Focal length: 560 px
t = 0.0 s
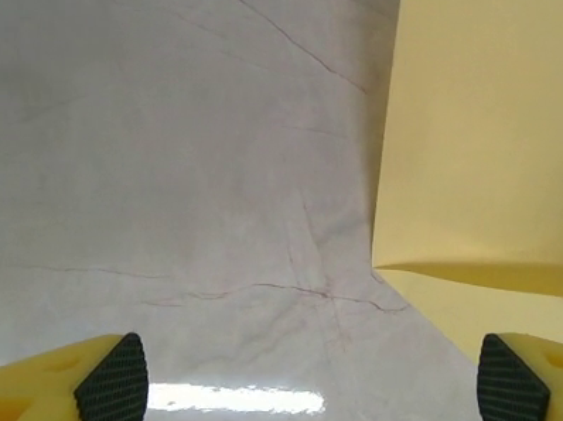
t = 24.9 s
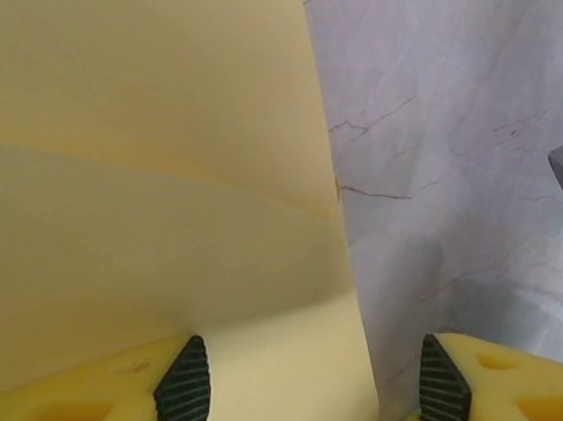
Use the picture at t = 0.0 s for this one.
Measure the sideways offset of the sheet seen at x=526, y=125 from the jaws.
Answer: right: 7.1 centimetres
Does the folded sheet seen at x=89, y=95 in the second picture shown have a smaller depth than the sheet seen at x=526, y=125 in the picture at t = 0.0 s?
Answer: yes
